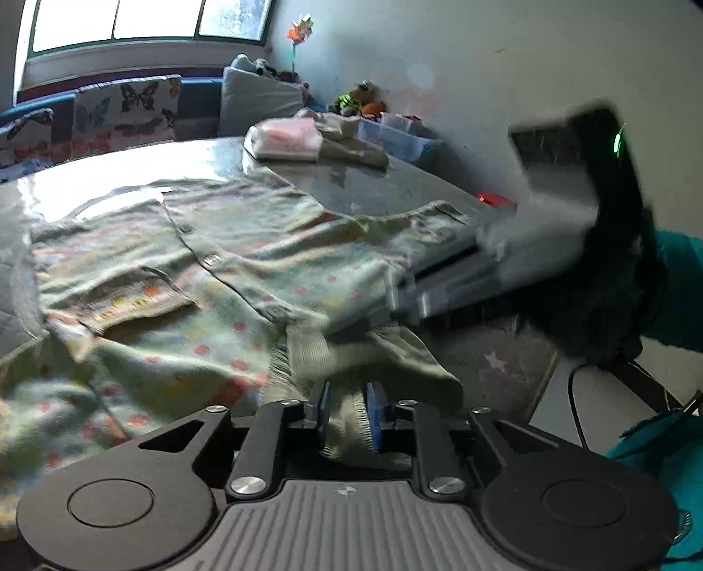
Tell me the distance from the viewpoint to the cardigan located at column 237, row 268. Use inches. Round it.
Estimated at 11 inches.

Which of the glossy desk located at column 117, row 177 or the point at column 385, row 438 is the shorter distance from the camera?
The point at column 385, row 438, I think.

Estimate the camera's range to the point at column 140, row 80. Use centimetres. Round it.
It's about 127 centimetres away.

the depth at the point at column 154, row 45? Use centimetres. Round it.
About 171 centimetres from the camera.

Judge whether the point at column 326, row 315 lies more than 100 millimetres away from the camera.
yes

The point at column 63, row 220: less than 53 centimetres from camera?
yes

